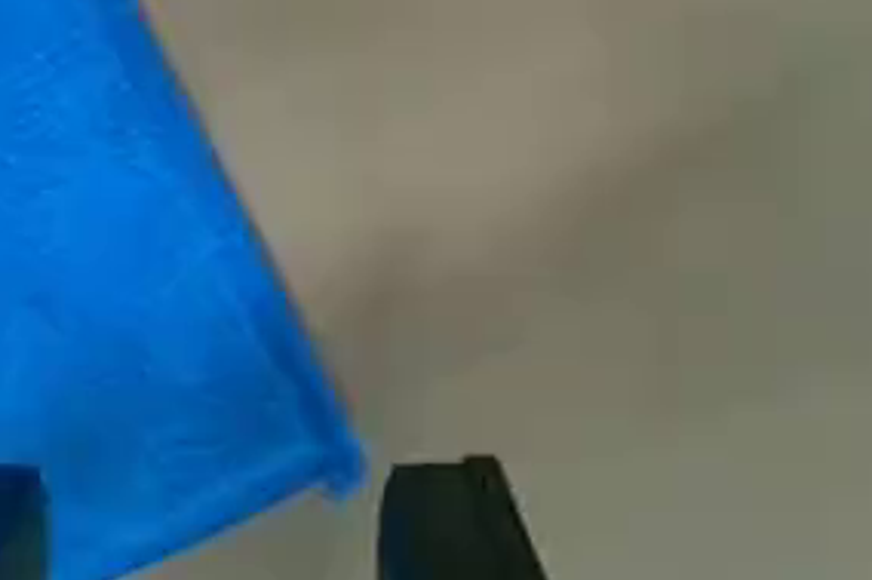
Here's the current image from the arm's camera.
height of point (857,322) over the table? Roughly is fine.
0 cm
